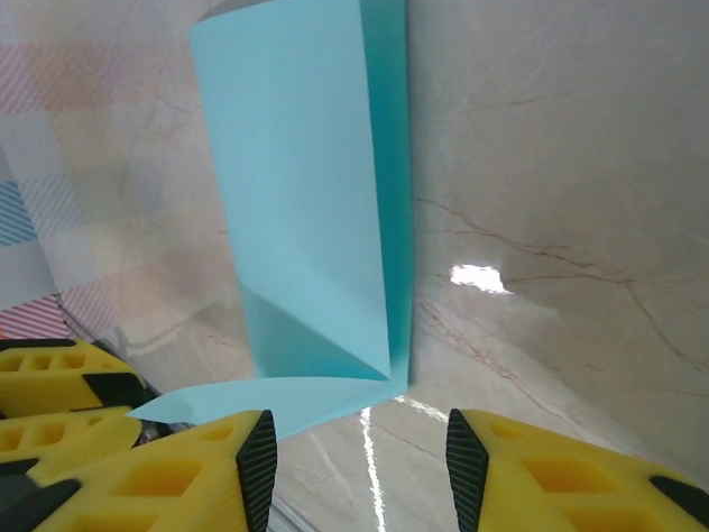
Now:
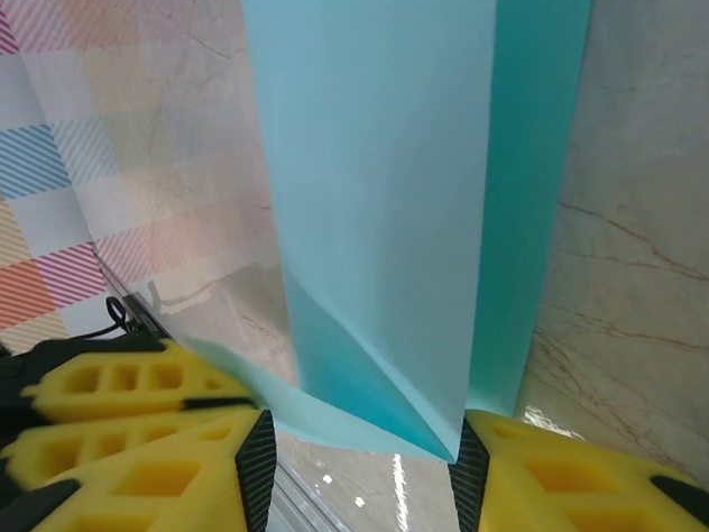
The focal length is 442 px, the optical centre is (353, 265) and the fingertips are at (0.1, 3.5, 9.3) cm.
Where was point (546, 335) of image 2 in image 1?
[421, 295]
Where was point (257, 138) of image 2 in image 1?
[213, 178]
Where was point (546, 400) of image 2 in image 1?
[429, 345]
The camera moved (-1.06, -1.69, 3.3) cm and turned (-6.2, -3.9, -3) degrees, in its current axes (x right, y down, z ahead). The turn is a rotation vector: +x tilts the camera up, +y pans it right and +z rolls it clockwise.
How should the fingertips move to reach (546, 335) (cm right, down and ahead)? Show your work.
Match in image 1: (421, 295)
Lens distortion: small
Corrected for the turn = (421, 295) rotated by (6.2, 3.9, 3) degrees = (452, 252)
Disparity in x = 452 - 546 = -94 px
Pixels from centre = 452 - 353 = 99 px
Depth = (focal length * move right - pixels from centre * move ahead) / disparity = (442 * (-1.06) - 99 * 3.3) / (-94) = (-468.52 - 326.7) / (-94) = -795.22 / (-94) = 8.5 cm
Right of the camera = (x - centre x) * depth / focal length = (546 - 353) * 8.5 / 442 = 3.7 cm
Down from the camera = (y - centre y) * depth / focal length = (335 - 265) * 8.5 / 442 = 1.3 cm
Offset = (right, down, depth) - fingertips = (3.7, 1.3, 8.5) - (0.1, 3.5, 9.3) = (3.6, -2.2, -0.8) cm
Between the fingers? no
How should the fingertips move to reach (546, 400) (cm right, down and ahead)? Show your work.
Match in image 1: (429, 345)
Lens distortion: small
Corrected for the turn = (429, 345) rotated by (6.2, 3.9, 3) degrees = (456, 302)
Disparity in y = 302 - 400 = -98 px
Pixels from centre = 302 - 265 = 37 px
Depth = (focal length * move down - pixels from centre * move ahead) / disparity = (442 * (-1.69) - 37 * 3.3) / (-98) = (-746.98 - 122.1) / (-98) = -869.08 / (-98) = 8.9 cm
Right of the camera = (x - centre x) * depth / focal length = (546 - 353) * 8.9 / 442 = 3.9 cm
Down from the camera = (y - centre y) * depth / focal length = (400 - 265) * 8.9 / 442 = 2.7 cm
Offset = (right, down, depth) - fingertips = (3.9, 2.7, 8.9) - (0.1, 3.5, 9.3) = (3.8, -0.8, -0.4) cm
Between the fingers? maybe
